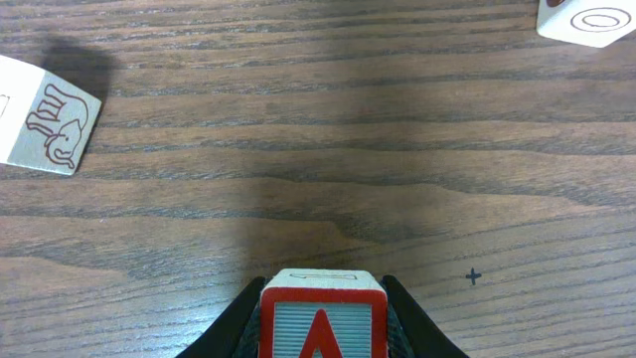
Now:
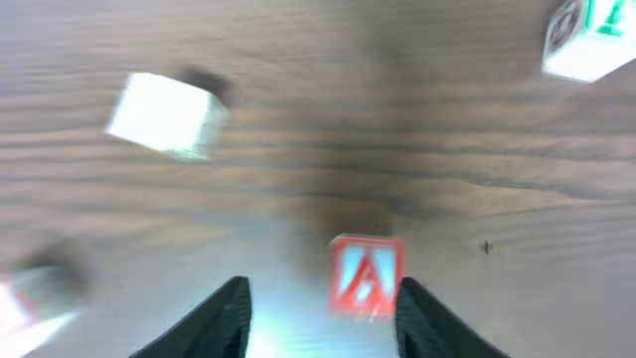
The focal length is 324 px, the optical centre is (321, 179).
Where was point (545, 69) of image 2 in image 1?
[541, 33]
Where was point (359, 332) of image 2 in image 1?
out of view
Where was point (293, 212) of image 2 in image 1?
[207, 241]
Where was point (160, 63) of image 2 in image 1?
[1, 28]
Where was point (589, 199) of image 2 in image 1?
[600, 205]
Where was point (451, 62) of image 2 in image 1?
[420, 25]
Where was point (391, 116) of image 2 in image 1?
[341, 102]
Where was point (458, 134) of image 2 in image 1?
[432, 124]
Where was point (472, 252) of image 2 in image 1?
[453, 283]
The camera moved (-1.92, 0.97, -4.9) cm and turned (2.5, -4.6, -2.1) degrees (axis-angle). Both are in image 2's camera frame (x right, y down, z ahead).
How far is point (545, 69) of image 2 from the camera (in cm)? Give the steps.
Same point in image 1: (541, 33)
Lens distortion: small
With the camera's turn undone = (541, 33) rotated by (-2.5, 4.6, 2.1) degrees = (582, 50)
Parallax in x = 582 - 545 = 37 px
Pixels from centre = 582 - 321 = 261 px
Depth = (focal length * move right - pixels from centre * move ahead) / parallax = (324 * (-1.92) - 261 * (-4.9)) / 37 = (-622.08 - (-1278.9)) / 37 = 656.82 / 37 = 17.8 cm
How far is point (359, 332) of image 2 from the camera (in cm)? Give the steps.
Same point in image 1: out of view, so can't triangulate
Depth by eye ≈ 16.1 cm
